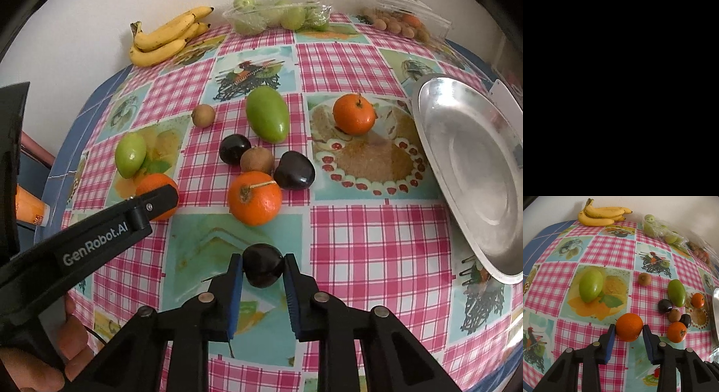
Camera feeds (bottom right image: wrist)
depth check: the point at [674, 244] beyond the orange near [629, 327]?
Options: Yes | No
Yes
From the camera, how far is the point at [695, 295]?
Options: 16.1 centimetres | 24.6 centimetres
16.1 centimetres
Quick check: how far is the point at [581, 322] from the point at [695, 295]?
Options: 51.5 centimetres | 23.6 centimetres
23.6 centimetres
